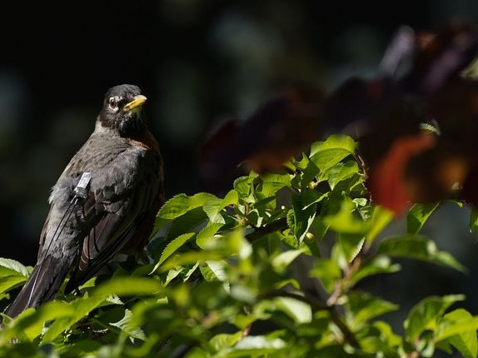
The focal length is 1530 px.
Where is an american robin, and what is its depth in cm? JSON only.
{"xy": [98, 201], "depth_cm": 125.6}
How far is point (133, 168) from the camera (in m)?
1.290
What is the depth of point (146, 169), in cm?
129.6
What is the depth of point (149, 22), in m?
1.605
